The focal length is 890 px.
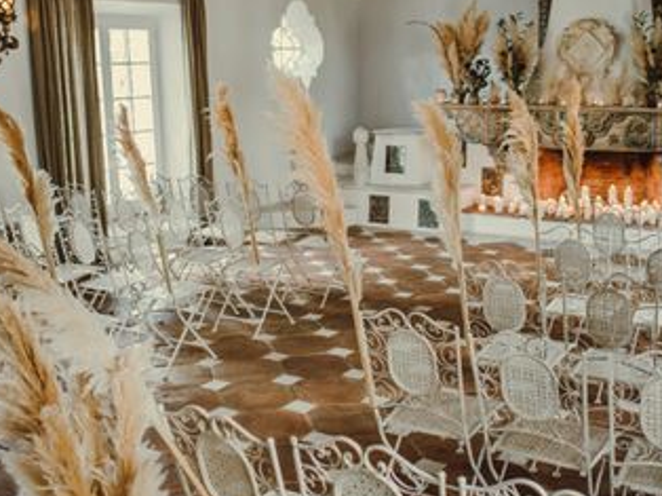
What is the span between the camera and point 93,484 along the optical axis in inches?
95.6

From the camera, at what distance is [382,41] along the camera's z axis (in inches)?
494

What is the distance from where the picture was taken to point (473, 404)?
4.74 m

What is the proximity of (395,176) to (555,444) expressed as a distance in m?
7.11

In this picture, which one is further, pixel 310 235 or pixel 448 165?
pixel 310 235

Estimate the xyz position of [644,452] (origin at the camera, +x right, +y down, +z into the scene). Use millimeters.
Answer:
(1348, 882, 3853)

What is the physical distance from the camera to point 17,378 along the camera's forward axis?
2172mm

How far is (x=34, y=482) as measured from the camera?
7.50 feet

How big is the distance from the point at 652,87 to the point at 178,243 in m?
5.05

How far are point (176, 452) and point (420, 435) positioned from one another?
262 centimetres

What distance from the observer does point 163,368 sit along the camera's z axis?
5.88 metres

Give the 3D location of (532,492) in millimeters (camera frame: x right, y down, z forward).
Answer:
(992, 1207, 4398)

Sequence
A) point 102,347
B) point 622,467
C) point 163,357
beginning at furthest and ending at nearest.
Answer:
point 163,357 > point 622,467 > point 102,347

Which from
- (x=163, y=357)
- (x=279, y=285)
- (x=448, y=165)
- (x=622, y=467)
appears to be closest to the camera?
(x=622, y=467)

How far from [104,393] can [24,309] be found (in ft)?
1.02

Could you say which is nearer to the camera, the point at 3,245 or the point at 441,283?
the point at 3,245

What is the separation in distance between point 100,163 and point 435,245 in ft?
12.2

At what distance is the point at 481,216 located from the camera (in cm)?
1040

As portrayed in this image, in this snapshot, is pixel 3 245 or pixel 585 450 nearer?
pixel 3 245

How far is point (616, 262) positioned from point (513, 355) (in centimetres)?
498

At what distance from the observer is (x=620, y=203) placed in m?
9.95

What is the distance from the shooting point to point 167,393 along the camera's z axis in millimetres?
5599

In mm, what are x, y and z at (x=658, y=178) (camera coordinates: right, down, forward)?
(3642, -774, 9941)
